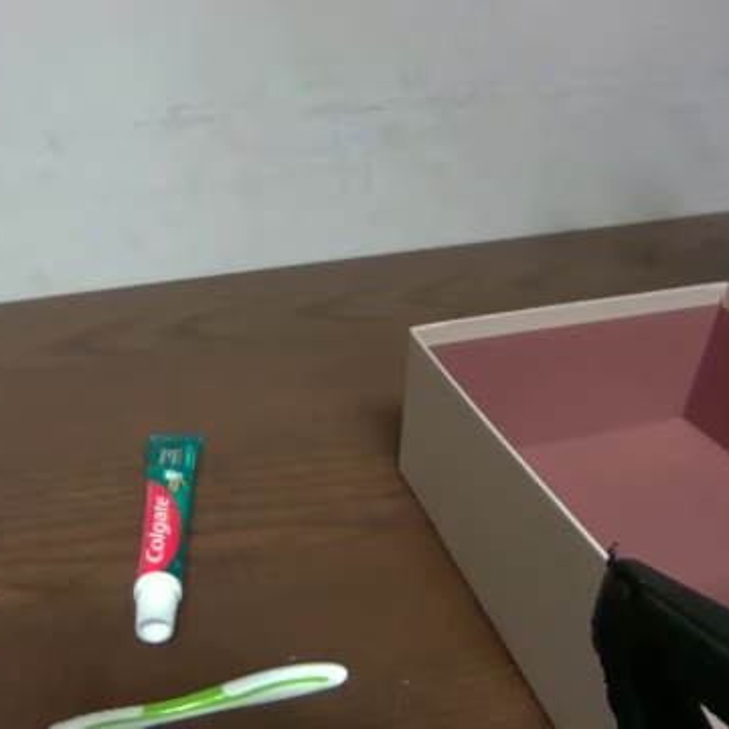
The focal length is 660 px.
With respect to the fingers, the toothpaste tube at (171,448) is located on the left.
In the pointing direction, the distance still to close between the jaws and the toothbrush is 4.3 inches.
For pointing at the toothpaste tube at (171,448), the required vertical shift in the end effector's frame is down.
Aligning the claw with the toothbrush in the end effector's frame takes 0.5 inches to the right and 6.1 inches down.
